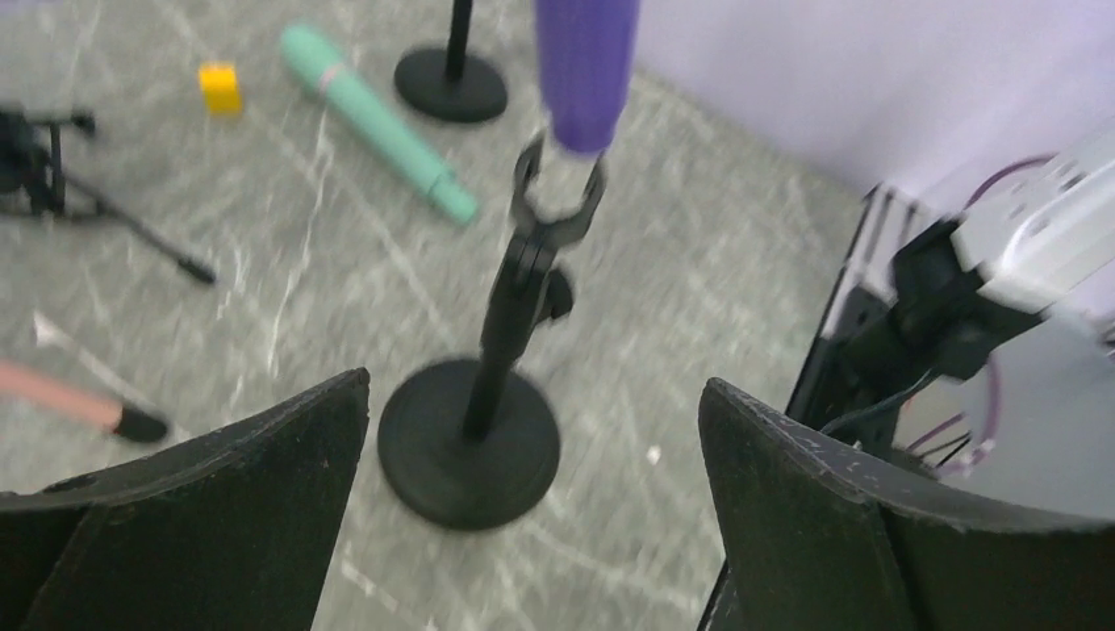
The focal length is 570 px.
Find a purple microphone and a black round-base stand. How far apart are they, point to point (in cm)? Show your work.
Purple microphone: pixel (587, 26), depth ≈ 16.1 cm
Black round-base stand: pixel (466, 480), depth ≈ 33.6 cm
Gap in the image plane ≈ 18.9 cm
Depth gap = 33.6 − 16.1 = 17.5 cm
Straight-line distance = √(gap in the image plane² + depth gap²) = √(18.9² + 17.5²) = 25.8 cm
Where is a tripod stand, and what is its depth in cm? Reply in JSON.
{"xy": [33, 174], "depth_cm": 32.8}
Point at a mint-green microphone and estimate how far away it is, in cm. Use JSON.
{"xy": [330, 79], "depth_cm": 46.9}
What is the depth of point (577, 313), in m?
0.445
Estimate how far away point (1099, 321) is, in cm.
61.9
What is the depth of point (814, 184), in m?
0.631
